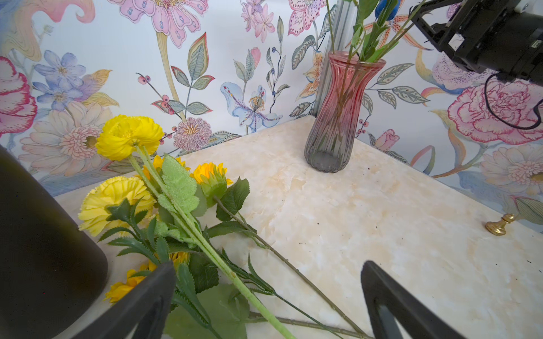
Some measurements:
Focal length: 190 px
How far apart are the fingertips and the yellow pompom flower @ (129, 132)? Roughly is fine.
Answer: My estimate: 0.23 m.
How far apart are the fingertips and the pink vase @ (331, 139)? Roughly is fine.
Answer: My estimate: 0.33 m.
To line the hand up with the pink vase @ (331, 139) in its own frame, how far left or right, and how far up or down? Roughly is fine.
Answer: It's 0.13 m to the right and 0.04 m down in the gripper's frame.
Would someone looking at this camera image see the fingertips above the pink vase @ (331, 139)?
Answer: No.
